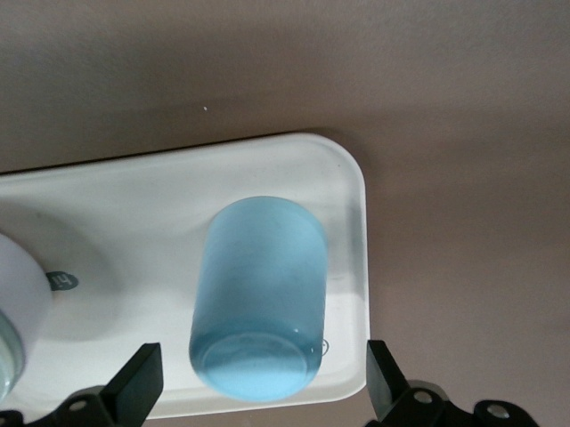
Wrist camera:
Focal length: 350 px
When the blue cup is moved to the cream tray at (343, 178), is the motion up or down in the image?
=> up
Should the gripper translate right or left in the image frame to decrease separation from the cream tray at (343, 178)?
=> right
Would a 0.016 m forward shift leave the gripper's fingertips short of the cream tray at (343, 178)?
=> Yes.
